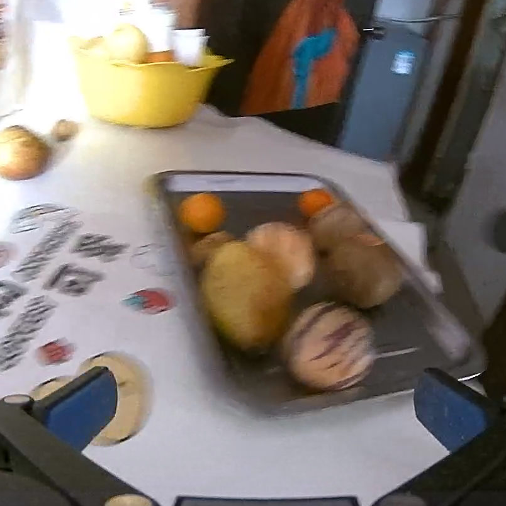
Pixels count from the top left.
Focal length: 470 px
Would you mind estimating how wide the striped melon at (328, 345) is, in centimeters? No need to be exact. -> 5 centimeters
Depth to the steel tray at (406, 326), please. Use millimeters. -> 335 millimeters
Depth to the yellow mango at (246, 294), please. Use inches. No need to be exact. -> 10 inches
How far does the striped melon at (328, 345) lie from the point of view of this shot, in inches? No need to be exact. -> 10 inches
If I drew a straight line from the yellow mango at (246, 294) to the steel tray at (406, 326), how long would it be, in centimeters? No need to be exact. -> 14 centimeters
